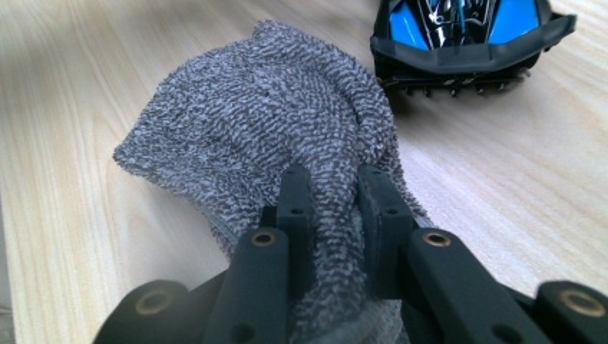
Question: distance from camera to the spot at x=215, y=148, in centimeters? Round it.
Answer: About 10 centimeters from the camera.

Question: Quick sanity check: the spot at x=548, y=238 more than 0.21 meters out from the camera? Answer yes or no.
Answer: No.

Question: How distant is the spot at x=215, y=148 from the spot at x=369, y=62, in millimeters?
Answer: Somewhere around 99 millimeters.

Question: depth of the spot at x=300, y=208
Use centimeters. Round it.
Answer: Its depth is about 7 centimeters.

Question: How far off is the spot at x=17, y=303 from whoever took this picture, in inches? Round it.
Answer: 6 inches.

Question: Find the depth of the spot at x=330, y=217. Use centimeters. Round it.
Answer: Close to 8 centimeters.

